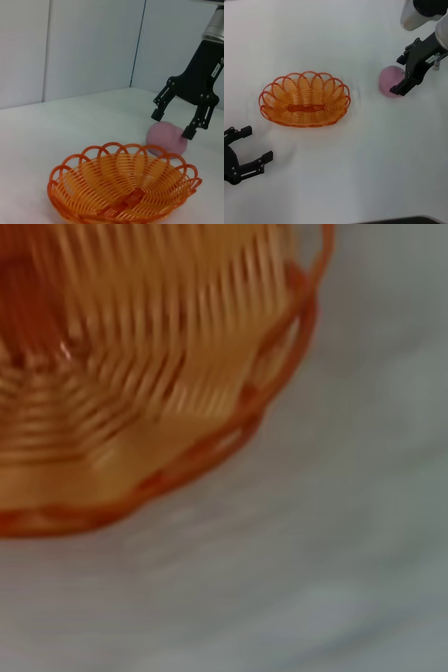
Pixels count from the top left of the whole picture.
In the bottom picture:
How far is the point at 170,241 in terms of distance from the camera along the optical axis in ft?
0.847

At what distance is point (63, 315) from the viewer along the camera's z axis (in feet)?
0.846

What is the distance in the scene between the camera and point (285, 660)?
235 millimetres

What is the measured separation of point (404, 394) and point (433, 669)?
0.059 meters

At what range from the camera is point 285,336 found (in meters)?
0.228

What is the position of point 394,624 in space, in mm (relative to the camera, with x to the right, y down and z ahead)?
(33, 35, 238)

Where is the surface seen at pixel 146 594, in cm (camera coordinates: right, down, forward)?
(-1.5, 2.9, 24.0)

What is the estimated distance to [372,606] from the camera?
0.239 m

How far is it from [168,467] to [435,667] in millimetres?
67

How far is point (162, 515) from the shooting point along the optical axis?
0.247 m

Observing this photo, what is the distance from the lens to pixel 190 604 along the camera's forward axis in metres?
0.240

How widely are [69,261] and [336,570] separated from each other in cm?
8.7

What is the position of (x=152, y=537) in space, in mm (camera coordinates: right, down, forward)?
(-14, 18, 245)

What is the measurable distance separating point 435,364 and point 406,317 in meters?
0.013

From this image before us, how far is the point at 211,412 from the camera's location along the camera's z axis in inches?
8.90

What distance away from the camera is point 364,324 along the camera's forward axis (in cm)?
26.3

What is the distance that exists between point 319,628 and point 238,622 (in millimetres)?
16
